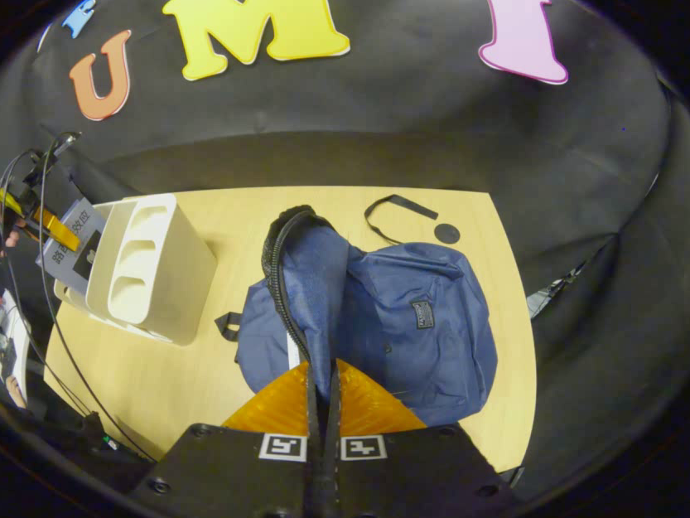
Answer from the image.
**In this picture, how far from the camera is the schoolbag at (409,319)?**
Roughly 38.3 centimeters from the viewpoint.

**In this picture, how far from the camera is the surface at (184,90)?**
Roughly 37.9 centimeters from the viewpoint.

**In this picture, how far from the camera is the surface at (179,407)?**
Roughly 32.6 centimeters from the viewpoint.

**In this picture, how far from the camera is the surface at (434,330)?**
Roughly 37.2 centimeters from the viewpoint.

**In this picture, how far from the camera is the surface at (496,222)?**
Roughly 52.6 centimeters from the viewpoint.

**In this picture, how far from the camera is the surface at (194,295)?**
Roughly 41.5 centimeters from the viewpoint.

